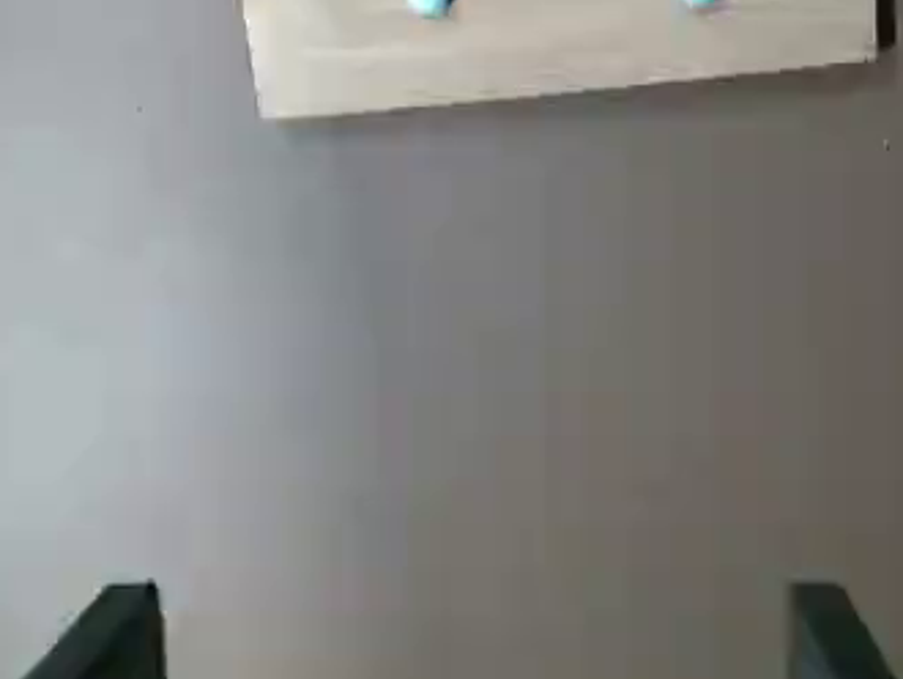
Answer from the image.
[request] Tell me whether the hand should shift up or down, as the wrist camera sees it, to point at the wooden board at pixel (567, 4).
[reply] up
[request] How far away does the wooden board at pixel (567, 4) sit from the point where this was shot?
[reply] ~22.0 inches
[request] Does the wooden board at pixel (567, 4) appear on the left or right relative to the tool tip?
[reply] right
